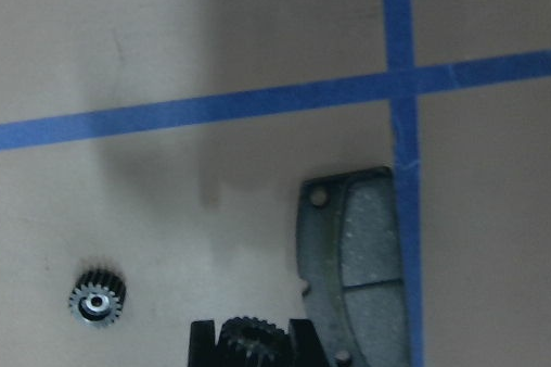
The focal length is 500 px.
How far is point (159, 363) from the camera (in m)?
0.220
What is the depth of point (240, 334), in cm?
14.1
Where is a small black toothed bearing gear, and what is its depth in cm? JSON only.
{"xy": [254, 349], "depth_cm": 13.7}
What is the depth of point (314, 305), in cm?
20.5
